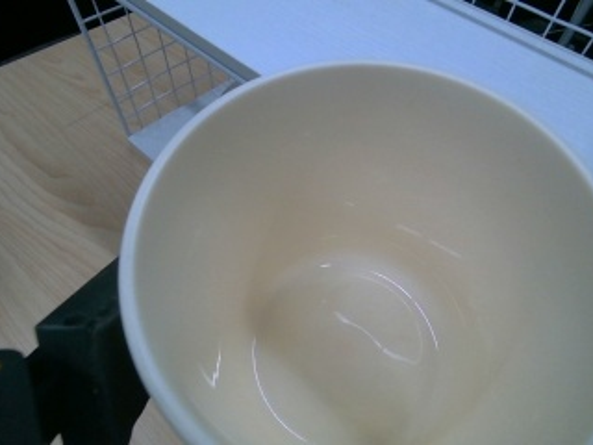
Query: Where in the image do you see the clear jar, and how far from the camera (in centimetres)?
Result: There isn't a clear jar in this view.
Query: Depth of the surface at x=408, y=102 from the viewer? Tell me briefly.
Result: About 9.2cm.
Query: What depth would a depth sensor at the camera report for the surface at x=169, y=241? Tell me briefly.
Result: Maybe 7.9cm.
